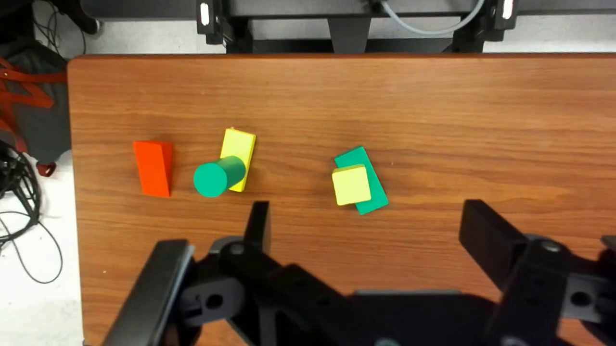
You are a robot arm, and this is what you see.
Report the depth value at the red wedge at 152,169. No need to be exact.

37 cm

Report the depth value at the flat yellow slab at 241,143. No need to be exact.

36 cm

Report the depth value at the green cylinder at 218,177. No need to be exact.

31 cm

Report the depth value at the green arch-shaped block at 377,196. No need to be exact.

33 cm

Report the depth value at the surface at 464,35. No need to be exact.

35 cm

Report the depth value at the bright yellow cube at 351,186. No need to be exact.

31 cm

